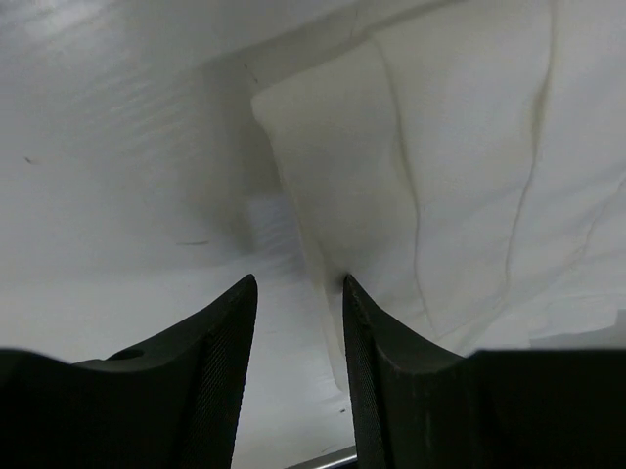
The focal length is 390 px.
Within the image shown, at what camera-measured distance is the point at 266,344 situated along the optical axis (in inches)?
7.86

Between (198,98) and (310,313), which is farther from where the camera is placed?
(310,313)

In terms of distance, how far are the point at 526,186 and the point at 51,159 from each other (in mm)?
168

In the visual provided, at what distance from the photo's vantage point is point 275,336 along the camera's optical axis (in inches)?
7.74

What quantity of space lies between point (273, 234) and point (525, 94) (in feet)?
0.332

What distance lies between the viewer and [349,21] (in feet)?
0.354

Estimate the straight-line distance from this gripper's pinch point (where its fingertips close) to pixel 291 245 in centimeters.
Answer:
1.7

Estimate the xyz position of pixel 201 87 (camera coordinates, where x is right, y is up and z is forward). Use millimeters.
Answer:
(-33, 44, 112)

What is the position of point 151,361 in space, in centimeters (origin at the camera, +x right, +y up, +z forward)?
(-2.9, -2.2, 6.9)

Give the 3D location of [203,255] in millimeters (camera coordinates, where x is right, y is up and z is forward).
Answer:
(-44, -7, 154)

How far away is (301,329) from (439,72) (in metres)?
0.134

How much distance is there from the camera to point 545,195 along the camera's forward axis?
15.5cm

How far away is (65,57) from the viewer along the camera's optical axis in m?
0.101

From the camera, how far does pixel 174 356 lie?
0.239 feet

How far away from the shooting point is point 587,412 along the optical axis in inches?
1.21

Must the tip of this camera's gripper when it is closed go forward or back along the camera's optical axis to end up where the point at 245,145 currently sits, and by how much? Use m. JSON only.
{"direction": "back", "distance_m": 0.023}

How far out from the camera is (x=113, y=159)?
0.122m

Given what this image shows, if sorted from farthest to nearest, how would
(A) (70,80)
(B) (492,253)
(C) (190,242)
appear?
(B) (492,253)
(C) (190,242)
(A) (70,80)

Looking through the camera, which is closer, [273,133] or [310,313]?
[273,133]

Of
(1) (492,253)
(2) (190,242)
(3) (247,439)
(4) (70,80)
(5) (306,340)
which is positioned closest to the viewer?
(4) (70,80)

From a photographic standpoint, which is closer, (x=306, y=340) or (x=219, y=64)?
(x=219, y=64)

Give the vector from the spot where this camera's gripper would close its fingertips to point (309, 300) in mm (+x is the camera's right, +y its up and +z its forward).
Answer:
(4, -13, 34)

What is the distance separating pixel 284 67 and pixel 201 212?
0.193 ft

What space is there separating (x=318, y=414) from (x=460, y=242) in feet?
0.542

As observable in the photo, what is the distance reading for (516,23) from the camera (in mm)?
112

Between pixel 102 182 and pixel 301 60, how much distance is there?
7.6 centimetres

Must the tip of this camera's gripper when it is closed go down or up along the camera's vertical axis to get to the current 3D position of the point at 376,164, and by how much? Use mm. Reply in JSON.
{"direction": "up", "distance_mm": 42}
